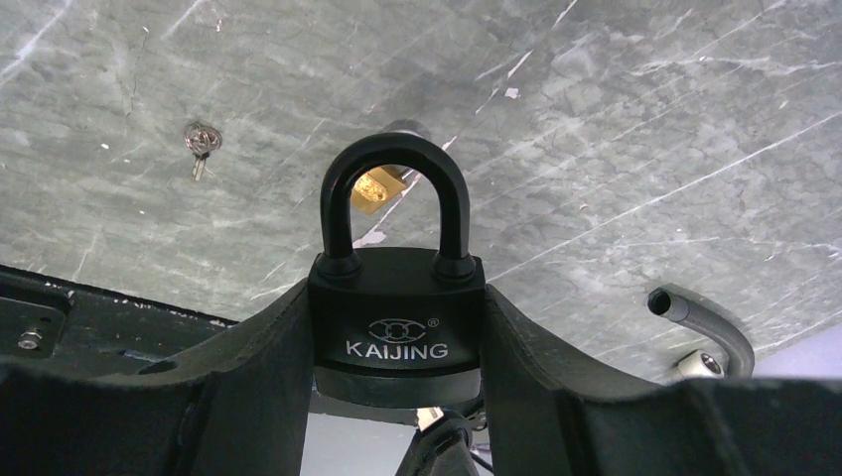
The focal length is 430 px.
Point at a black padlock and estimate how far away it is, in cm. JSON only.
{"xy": [395, 297], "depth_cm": 12.1}
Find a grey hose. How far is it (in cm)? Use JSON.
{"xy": [670, 306], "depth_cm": 38.0}
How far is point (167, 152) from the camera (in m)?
0.219
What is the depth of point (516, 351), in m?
0.090
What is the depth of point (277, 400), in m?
0.096
